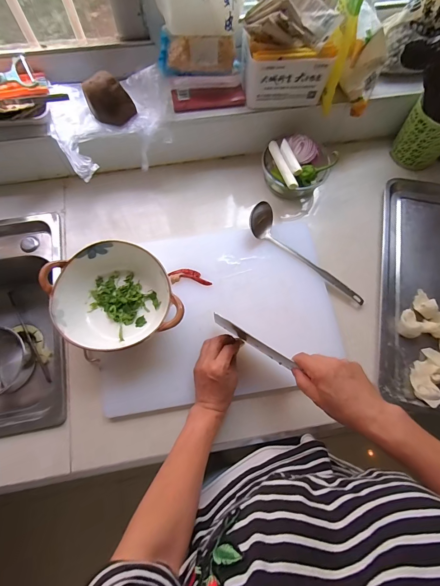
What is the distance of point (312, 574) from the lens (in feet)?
0.638

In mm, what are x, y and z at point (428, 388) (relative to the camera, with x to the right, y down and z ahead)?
(369, 169, 530)

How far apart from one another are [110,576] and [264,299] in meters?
0.437

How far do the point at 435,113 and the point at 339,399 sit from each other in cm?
62.4

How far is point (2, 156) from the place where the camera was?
642mm

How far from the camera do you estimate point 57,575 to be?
1366 millimetres

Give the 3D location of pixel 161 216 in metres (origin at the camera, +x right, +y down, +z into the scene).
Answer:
(-0.133, -0.174, 0.675)

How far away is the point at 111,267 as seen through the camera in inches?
22.65

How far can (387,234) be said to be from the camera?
64.1 cm

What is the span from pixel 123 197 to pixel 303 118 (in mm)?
441

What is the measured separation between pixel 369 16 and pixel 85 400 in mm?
820

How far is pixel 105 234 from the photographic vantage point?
65.2 centimetres

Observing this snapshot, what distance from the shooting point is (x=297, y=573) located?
0.192 m

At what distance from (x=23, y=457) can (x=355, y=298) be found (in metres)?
0.651

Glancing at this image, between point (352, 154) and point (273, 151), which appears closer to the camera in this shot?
point (273, 151)

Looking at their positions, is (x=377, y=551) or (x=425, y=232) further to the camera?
(x=425, y=232)

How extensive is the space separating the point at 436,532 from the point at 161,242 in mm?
577

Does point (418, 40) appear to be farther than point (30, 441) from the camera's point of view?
Yes

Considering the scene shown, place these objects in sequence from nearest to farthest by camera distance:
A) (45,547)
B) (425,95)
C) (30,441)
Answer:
1. (30,441)
2. (425,95)
3. (45,547)

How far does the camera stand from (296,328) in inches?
22.40

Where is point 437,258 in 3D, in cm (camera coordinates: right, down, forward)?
(45.8, -7.4, 63.2)

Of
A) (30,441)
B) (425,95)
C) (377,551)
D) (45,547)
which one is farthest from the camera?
(45,547)

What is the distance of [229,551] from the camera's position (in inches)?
8.04
